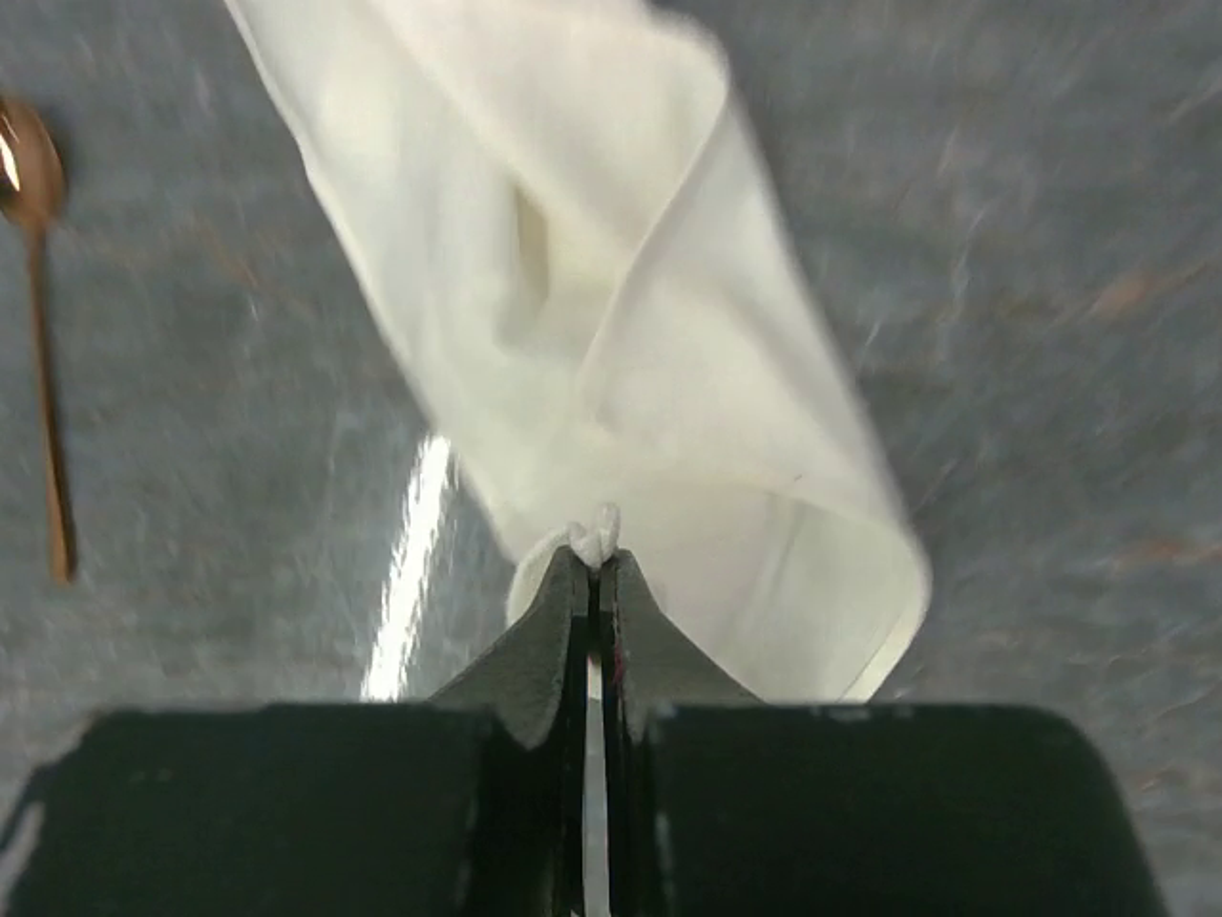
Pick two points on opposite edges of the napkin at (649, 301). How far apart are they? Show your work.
True size ≈ 16.2 cm
Edges: (423, 406), (785, 239)
Apparent size = √((785 − 423)² + (406 − 239)²) = 399 px
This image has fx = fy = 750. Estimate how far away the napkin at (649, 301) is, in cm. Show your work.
Depth = focal length × true size / apparent size = 750 × 16.2 / 399 = 30.5 cm
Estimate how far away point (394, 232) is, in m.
0.31
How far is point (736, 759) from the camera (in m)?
0.03
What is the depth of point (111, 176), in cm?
32.6
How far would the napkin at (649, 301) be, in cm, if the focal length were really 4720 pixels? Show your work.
Depth = focal length × true size / apparent size = 4720 × 16.2 / 399 = 191.6 cm
